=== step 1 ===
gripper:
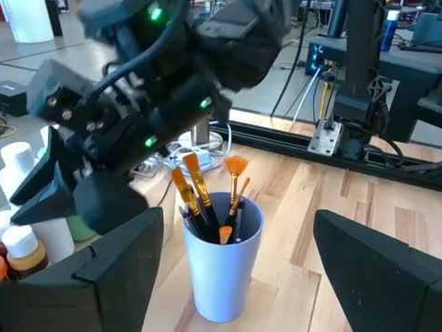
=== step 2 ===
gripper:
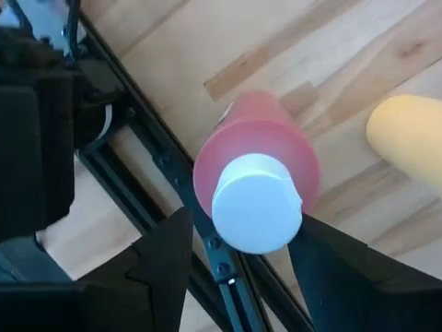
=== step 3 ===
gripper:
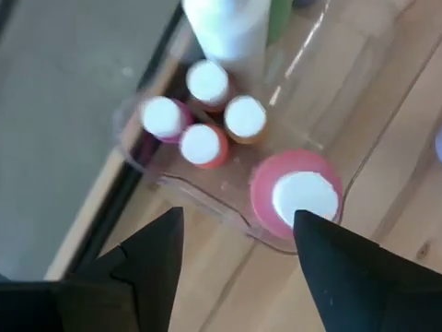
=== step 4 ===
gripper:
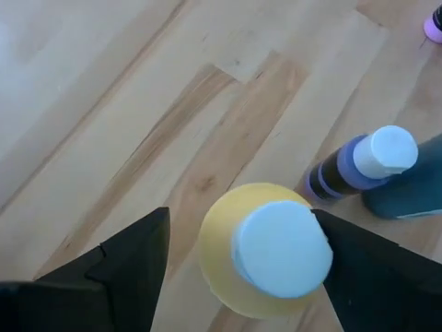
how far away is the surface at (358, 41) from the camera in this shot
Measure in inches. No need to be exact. 12 in
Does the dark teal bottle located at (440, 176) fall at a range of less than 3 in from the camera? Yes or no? No
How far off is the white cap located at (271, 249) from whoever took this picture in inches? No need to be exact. 3 in
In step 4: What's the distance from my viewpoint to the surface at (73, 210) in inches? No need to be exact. 9 in
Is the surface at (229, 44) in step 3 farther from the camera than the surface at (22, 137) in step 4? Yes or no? No
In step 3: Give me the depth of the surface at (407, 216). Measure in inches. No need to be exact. 11 in
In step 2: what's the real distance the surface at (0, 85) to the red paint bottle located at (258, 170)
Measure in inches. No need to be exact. 4 in
